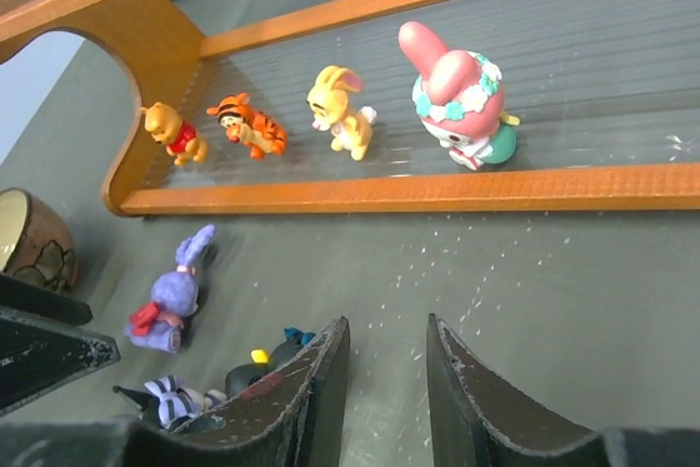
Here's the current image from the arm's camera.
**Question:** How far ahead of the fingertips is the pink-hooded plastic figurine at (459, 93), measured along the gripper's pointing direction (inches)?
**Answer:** 4.5 inches

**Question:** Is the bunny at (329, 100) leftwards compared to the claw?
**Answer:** yes

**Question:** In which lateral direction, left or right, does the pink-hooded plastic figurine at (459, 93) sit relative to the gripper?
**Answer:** right

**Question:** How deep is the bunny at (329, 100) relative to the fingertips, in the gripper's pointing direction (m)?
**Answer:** 0.167 metres

